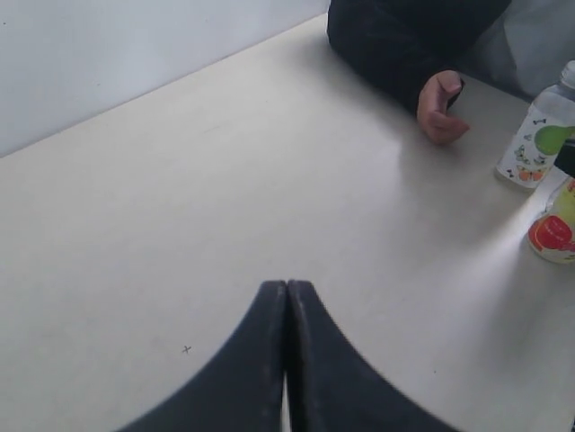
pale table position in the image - column 225, row 226
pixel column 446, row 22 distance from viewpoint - 31 inches
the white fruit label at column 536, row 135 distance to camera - 23 inches
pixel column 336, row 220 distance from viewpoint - 23 inches
